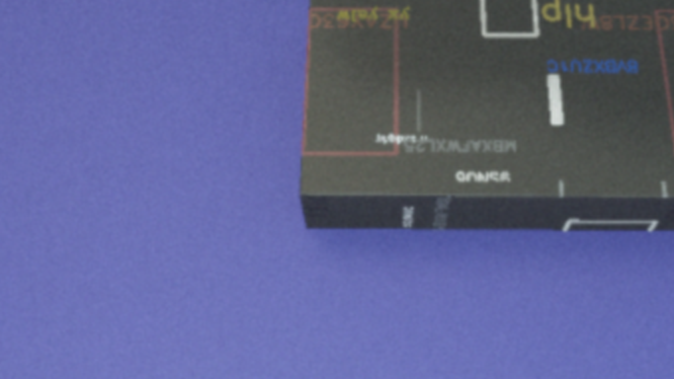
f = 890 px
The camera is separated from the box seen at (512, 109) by 389 mm.
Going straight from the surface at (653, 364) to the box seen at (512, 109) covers 126 mm.
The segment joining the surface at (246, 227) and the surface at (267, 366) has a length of 66 mm.
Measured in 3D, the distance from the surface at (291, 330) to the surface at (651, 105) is 187 mm.
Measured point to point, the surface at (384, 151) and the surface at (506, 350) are 101 mm apart.
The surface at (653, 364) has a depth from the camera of 377 mm.
